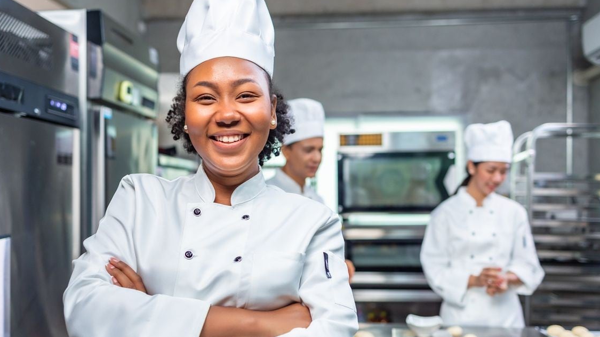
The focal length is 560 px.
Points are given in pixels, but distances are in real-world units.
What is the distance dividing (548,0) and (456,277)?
3155 millimetres

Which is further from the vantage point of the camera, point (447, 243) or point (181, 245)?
point (447, 243)

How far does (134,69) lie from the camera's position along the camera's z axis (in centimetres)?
292

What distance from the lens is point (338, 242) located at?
116 centimetres

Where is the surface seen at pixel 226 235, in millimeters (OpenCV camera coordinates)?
(-142, 131, 1091)

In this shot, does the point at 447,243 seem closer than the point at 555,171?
Yes

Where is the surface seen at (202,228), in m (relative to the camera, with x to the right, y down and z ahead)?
(-0.19, 0.12, 1.10)

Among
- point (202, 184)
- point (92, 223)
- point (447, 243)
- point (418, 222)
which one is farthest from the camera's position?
point (418, 222)

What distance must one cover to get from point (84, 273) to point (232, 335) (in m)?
0.30

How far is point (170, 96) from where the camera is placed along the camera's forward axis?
3982mm

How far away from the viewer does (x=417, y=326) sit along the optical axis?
2.04 m

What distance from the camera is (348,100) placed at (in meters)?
4.98

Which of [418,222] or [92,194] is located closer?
[92,194]

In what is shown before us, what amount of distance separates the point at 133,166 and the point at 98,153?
418 mm

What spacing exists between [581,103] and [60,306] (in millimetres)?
4426

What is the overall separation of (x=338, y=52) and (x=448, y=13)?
1017mm

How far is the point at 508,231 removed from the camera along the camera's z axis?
3.03m

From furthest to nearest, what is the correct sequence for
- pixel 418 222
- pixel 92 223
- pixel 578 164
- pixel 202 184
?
pixel 578 164
pixel 418 222
pixel 92 223
pixel 202 184

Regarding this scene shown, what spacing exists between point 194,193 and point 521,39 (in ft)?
14.7

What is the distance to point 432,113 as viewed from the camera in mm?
4745

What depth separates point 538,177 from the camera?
3.69m

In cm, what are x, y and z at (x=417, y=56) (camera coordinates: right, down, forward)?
(103, -98, 496)

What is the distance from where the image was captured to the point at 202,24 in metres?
1.12
